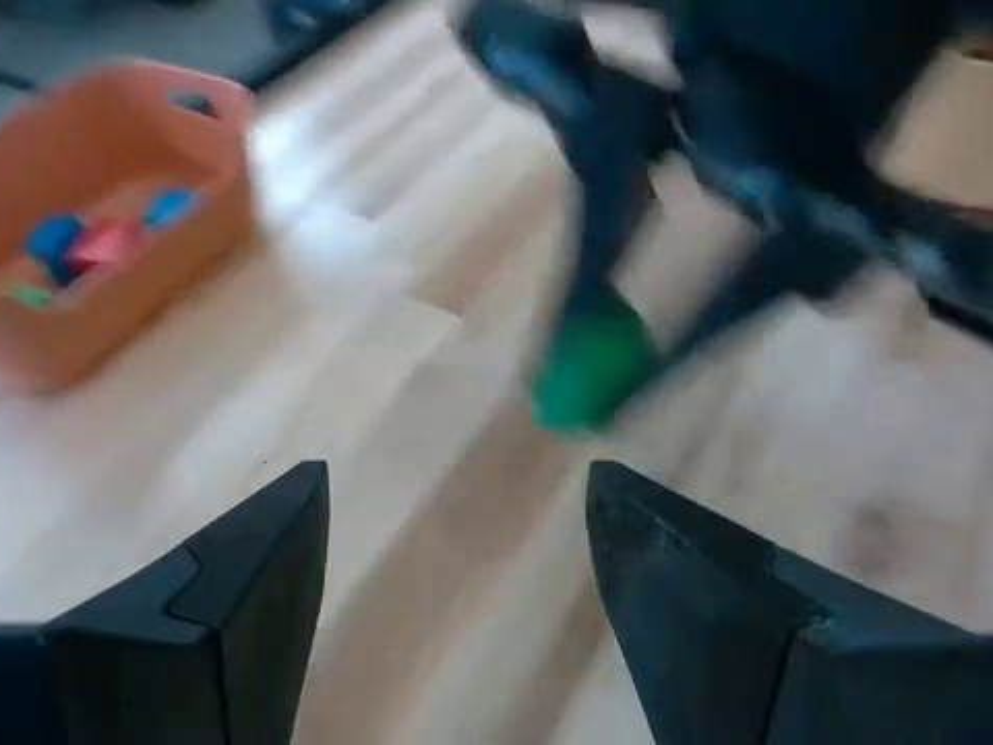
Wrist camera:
Is the orange bin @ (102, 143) at a distance of less than 200 mm from the tips of the gripper fingers?
Answer:
no
